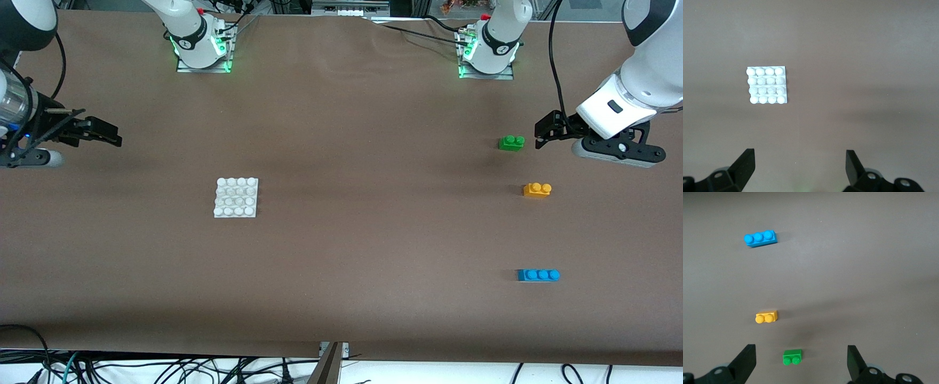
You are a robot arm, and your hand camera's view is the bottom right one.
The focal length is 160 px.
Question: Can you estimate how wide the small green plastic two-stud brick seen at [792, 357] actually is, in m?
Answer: 0.065 m

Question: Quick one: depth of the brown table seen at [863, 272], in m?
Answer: 0.542 m

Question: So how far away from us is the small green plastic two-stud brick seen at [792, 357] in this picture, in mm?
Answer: 529 mm

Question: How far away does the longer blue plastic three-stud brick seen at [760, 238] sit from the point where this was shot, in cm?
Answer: 48.3 cm

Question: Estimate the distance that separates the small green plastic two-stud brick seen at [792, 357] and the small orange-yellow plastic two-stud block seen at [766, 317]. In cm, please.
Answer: 16.3 cm

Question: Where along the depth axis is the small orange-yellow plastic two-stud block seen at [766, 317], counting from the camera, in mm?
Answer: 508 mm

